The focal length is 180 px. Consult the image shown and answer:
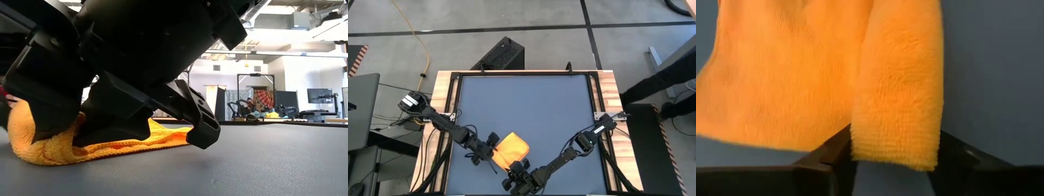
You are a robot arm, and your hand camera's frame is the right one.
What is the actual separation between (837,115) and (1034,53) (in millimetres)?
128

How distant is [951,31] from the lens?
0.401 feet

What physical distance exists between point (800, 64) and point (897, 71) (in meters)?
0.078

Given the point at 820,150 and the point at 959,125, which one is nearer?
the point at 820,150

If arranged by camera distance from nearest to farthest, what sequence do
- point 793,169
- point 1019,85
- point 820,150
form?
point 793,169 < point 820,150 < point 1019,85

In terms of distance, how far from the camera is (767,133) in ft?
0.399

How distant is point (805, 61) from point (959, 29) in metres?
0.109

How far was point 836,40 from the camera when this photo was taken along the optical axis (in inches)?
4.93

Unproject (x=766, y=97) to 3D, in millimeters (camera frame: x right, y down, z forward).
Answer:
(-73, -1, 125)

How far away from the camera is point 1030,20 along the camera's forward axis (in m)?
0.110

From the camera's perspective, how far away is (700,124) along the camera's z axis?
0.428 feet

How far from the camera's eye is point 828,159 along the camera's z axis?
6.2 centimetres

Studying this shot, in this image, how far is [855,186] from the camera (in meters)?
0.121

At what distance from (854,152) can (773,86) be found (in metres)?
0.084

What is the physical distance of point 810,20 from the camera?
0.130m

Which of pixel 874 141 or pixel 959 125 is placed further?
pixel 959 125

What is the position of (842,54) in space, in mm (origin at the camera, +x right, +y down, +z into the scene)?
(-19, -30, 123)

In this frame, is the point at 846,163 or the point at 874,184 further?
the point at 874,184

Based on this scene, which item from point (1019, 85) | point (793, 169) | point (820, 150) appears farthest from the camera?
point (1019, 85)

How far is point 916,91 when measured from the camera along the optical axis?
2.98 inches

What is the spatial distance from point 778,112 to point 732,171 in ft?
0.309

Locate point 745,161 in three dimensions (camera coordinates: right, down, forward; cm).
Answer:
(-10.8, 5.5, 15.2)

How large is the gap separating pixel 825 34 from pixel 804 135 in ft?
0.235
